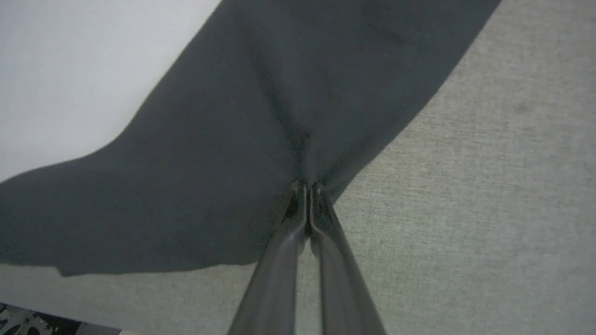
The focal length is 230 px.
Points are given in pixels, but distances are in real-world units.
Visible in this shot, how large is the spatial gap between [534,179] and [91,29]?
0.679 feet

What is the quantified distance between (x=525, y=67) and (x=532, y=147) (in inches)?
1.39

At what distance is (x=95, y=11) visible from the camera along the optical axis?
9.7cm

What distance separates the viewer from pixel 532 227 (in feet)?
0.323

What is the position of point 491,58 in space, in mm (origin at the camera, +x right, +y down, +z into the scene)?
(84, -47, 95)

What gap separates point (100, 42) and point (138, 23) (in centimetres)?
1.9

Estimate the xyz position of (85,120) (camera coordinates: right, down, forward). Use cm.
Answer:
(-9.5, -2.1, 10.0)

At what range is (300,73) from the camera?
0.106m

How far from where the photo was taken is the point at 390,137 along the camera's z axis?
0.104 m

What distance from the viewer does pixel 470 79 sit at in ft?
0.314

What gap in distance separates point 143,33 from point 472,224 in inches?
6.51

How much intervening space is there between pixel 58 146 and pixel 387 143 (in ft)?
0.500

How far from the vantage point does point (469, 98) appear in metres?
0.096

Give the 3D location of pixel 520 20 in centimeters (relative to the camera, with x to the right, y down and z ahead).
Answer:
(9.8, -6.5, 9.5)

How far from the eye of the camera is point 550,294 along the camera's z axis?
99 millimetres

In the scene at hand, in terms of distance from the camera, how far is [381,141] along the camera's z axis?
10.5 centimetres

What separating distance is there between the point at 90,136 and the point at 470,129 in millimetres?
167

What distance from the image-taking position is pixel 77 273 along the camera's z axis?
0.342 feet
